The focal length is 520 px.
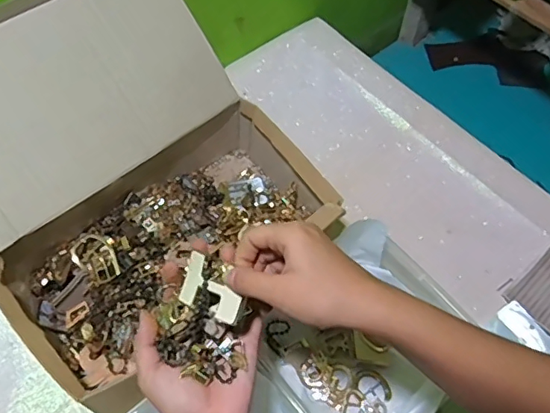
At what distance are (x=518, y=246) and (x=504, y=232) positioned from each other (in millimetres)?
25

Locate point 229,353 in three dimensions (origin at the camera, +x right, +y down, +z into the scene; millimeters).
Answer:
(-34, 112, 405)

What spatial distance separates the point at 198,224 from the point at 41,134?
0.198 metres

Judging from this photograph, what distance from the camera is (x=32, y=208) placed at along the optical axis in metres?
0.549

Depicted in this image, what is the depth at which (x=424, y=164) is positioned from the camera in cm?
72.6

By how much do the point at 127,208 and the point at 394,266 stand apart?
0.331m

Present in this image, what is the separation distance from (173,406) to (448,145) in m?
0.532

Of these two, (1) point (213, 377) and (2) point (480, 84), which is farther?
(2) point (480, 84)

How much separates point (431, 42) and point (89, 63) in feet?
2.410

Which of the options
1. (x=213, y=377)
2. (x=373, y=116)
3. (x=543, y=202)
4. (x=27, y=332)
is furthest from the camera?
(x=373, y=116)

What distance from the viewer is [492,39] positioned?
1.078m

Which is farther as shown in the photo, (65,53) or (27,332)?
(65,53)

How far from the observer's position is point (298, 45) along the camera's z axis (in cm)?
83.2

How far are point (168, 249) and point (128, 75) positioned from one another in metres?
0.203

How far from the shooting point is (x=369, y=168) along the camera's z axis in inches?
28.72

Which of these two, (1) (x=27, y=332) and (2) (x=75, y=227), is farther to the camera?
(2) (x=75, y=227)

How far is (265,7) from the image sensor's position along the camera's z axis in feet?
2.541

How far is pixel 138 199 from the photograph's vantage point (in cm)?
65.2

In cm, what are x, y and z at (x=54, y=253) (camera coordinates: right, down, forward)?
(-25.0, 5.3, 60.6)

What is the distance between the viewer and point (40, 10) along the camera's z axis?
0.554m

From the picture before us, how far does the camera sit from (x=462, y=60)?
103.5cm

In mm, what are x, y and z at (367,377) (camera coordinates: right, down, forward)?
(103, 188, 576)

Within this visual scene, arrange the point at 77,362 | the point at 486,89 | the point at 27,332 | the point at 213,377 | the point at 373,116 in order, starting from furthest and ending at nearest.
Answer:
the point at 486,89
the point at 373,116
the point at 77,362
the point at 27,332
the point at 213,377
